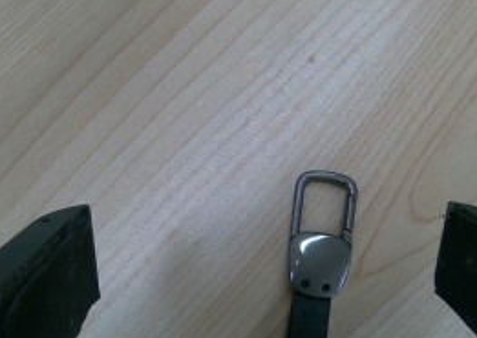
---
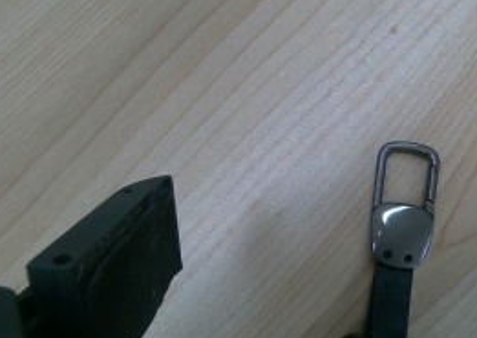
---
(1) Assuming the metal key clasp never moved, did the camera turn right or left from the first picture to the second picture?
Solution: Left
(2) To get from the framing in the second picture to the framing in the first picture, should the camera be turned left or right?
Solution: Right
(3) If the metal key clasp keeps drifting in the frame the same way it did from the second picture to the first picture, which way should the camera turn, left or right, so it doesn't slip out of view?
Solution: Left
